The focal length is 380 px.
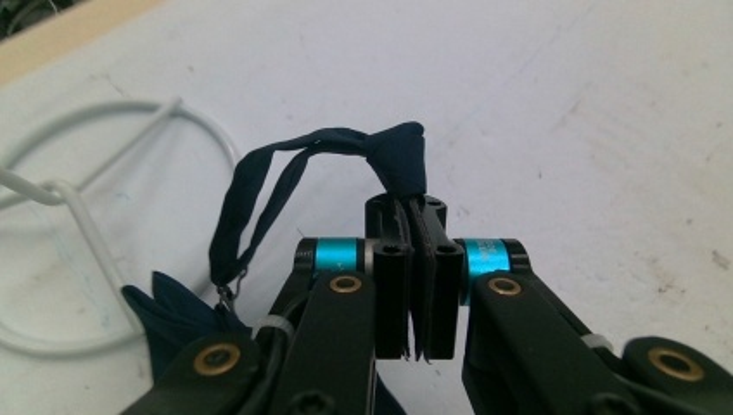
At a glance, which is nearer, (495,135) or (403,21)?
(495,135)

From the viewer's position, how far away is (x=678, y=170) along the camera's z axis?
200 mm

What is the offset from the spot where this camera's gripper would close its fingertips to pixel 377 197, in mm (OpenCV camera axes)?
(-6, -10, 6)

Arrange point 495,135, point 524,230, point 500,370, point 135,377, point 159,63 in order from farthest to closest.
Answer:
point 159,63 > point 495,135 > point 524,230 > point 135,377 > point 500,370

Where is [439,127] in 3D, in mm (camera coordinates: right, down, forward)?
(41, -46, 213)

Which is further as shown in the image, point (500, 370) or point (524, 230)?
point (524, 230)

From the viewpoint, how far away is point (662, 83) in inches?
8.84

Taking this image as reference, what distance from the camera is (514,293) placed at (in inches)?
2.77

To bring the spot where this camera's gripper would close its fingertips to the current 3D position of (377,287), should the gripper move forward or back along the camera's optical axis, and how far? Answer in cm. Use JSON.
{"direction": "back", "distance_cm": 3.0}

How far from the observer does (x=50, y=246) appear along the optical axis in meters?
0.183

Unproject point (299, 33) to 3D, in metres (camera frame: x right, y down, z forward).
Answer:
(-0.043, -0.113, 0.243)

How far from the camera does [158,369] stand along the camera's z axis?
15.5 cm

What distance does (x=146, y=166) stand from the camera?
20.2 centimetres

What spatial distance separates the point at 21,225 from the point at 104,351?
0.275 feet

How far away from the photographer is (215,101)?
0.221 meters

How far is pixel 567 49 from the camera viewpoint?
0.237 metres

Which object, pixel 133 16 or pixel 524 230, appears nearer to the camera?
pixel 524 230

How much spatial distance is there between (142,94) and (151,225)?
3.47 inches

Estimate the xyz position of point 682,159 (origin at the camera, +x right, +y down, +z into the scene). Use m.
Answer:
(0.172, -0.026, 0.203)

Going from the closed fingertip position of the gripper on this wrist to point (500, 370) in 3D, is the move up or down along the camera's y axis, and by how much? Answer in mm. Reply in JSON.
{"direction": "down", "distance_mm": 19}

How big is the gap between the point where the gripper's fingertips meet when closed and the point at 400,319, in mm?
35

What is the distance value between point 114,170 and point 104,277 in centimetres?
6.0

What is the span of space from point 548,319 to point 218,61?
0.237 m

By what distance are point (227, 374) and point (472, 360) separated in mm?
48

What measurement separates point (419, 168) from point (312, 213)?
88 mm

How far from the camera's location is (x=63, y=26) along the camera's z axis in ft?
0.883

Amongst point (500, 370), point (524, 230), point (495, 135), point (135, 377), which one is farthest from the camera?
point (495, 135)
